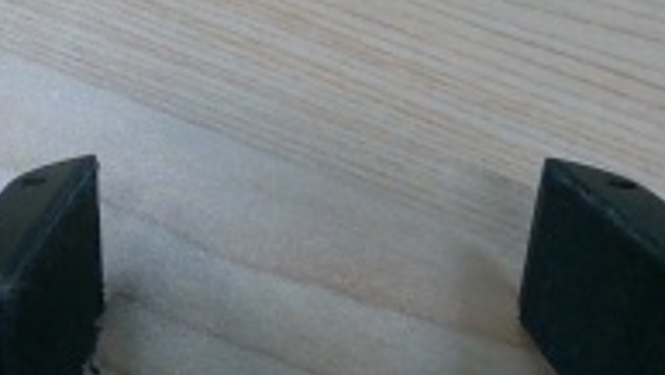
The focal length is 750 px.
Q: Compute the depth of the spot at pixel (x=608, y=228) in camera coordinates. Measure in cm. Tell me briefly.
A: 8.1 cm from the camera.
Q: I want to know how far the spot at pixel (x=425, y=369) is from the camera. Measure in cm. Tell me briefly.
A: It's 10.5 cm away.
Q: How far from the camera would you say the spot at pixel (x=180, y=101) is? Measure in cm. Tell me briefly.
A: Somewhere near 12.2 cm.
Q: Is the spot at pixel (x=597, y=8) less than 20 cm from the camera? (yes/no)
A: Yes.
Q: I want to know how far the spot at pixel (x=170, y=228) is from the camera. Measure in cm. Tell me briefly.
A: 11.1 cm, roughly.
